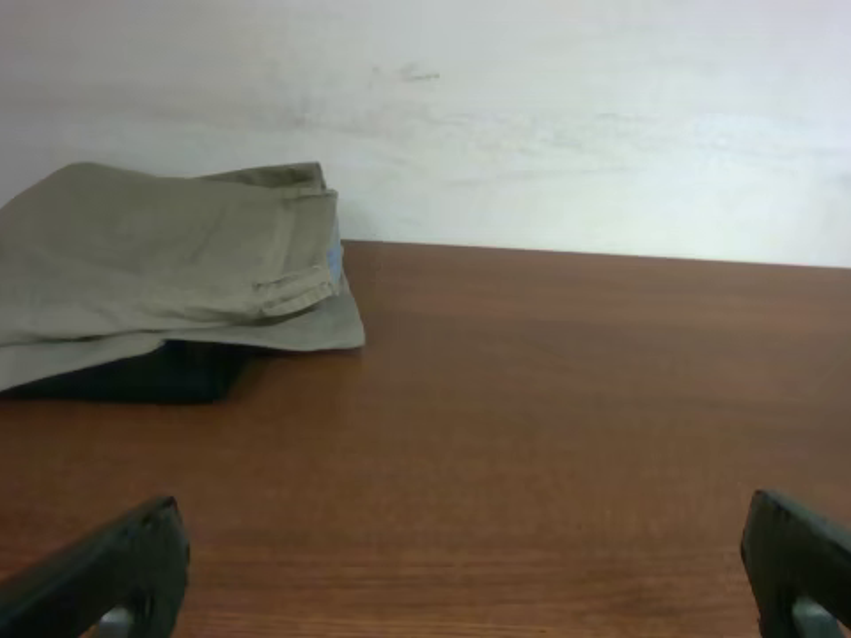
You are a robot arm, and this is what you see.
Would you need to slide right to line up with the khaki-grey garment at <20, 357>? (Y/N) N
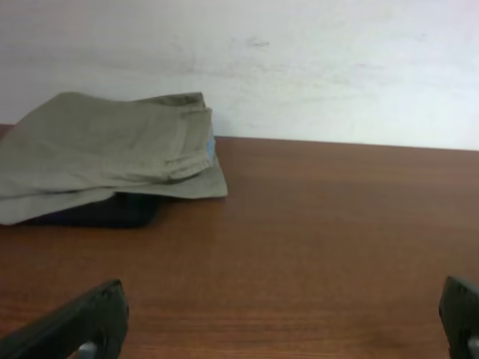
Would you need to slide right to line up with the khaki-grey garment at <93, 148>? (Y/N) N
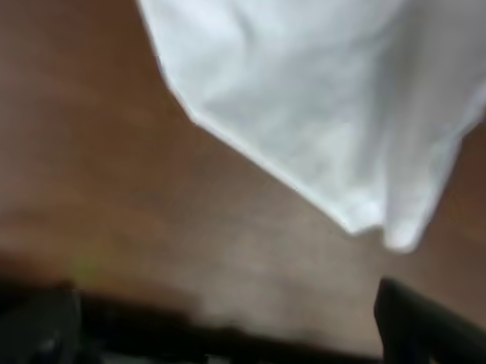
Would you need to slide right to line up with the white fabric at <340, 79>? (Y/N) Y
